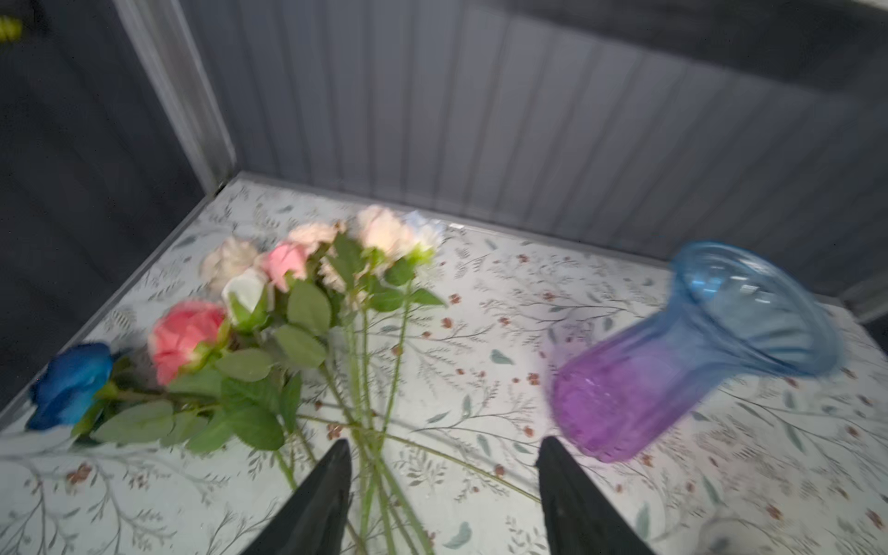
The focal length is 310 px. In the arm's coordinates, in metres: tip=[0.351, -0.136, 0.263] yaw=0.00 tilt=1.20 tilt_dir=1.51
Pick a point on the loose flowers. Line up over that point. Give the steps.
Loose flowers: pixel (307, 307)
Spot straight below the gripper: (399, 535)
Offset right in the picture ≈ -0.121 m
Offset up in the picture ≈ 0.185 m
Picture right, in the arm's axes = (cos(yaw), sin(yaw)) = (cos(0.00), sin(0.00)) = (1.000, 0.000)
Picture up, in the arm's axes = (-sin(yaw), cos(yaw)) = (0.000, 1.000)
Move = offset right × picture right + offset up × picture up = -0.121 × (1.000, 0.000) + 0.185 × (0.000, 1.000) = (-0.121, 0.185) m
New position = tip + move = (0.351, -0.136) + (-0.121, 0.185) = (0.230, 0.049) m
Distance to move = √((-0.121)² + 0.185²) = 0.221 m
Lined up before the move (within 0.02 m)? 0.221 ≥ 0.02, so no
